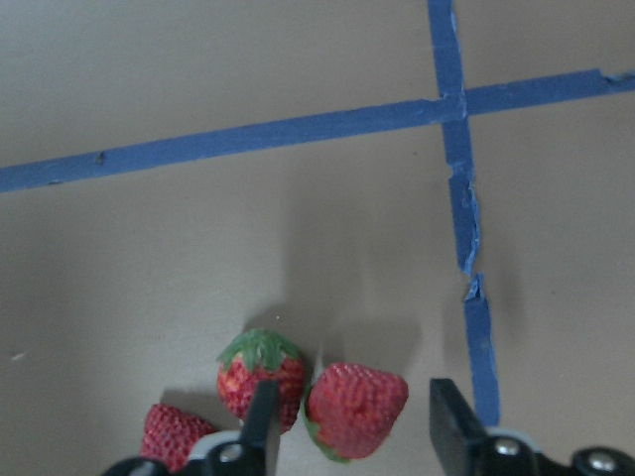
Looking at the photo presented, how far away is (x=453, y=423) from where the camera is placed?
0.126 m

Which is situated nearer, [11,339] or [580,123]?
[580,123]

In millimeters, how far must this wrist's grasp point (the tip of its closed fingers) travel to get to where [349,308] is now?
36

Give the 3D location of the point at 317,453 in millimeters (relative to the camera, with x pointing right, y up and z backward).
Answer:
(-1, -86, -185)

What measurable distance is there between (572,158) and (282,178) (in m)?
0.108

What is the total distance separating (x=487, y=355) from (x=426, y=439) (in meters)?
0.041

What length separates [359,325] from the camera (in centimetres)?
18.0

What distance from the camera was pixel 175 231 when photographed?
0.182 m

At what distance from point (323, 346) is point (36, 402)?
4.88 inches

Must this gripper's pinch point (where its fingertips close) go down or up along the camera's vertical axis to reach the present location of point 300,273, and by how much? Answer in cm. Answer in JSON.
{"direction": "up", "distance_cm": 4.5}

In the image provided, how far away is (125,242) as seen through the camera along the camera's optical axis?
0.184m

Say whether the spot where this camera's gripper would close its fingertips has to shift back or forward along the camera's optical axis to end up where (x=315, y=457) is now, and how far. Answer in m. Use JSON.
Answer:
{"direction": "forward", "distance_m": 0.025}

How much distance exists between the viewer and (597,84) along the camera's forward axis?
167 mm

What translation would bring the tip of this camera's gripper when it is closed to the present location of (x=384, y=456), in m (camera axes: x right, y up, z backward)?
(0.014, -0.029, -0.023)

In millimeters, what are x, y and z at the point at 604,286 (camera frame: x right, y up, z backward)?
(107, -17, -173)

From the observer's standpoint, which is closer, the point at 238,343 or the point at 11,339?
the point at 238,343

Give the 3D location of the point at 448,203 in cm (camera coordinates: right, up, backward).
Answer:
(4.9, 1.4, -17.4)

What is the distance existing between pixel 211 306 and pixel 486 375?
11.1 centimetres

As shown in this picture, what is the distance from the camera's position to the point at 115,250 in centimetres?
18.5

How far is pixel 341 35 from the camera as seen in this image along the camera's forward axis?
0.172 meters

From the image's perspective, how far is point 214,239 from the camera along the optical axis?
18.1cm

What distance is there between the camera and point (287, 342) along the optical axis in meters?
0.168

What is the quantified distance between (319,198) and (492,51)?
83mm

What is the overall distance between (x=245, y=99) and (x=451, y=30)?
8.1 centimetres
